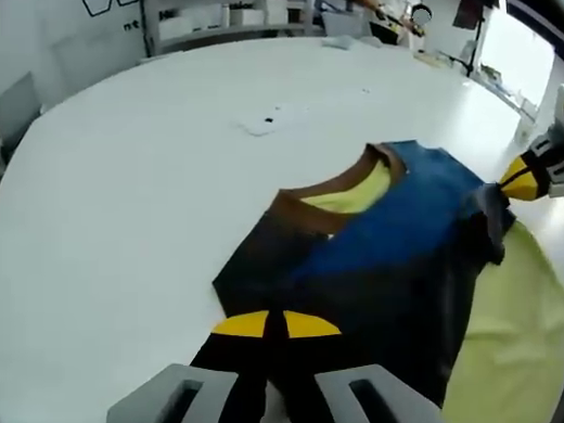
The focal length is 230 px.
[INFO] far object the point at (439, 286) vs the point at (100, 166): The point at (100, 166).
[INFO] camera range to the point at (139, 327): 0.110 meters.
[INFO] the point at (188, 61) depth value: 0.474 meters.
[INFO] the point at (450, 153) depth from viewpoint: 0.258 meters.
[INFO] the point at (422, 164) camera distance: 0.213 meters.
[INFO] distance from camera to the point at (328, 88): 0.350 meters.
